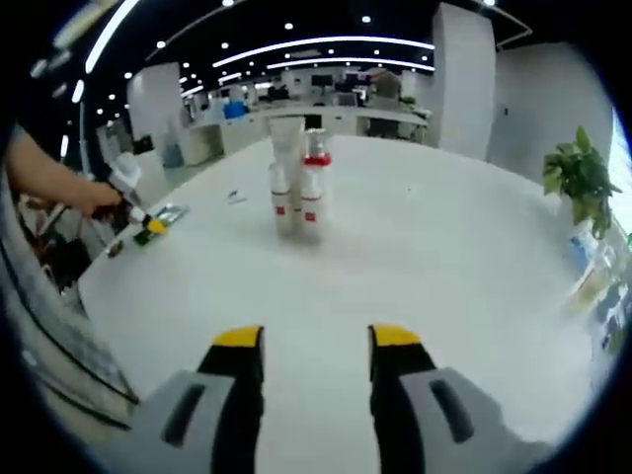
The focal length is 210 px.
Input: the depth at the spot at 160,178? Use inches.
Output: Its depth is about 62.2 inches.
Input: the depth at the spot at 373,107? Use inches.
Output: Its depth is about 111.2 inches.
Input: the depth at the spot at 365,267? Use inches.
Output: Its depth is about 11.2 inches.
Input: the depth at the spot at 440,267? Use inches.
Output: Its depth is about 10.7 inches.
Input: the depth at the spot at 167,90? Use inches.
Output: Its depth is about 99.2 inches.
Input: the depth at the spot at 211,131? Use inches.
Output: Its depth is about 122.0 inches.
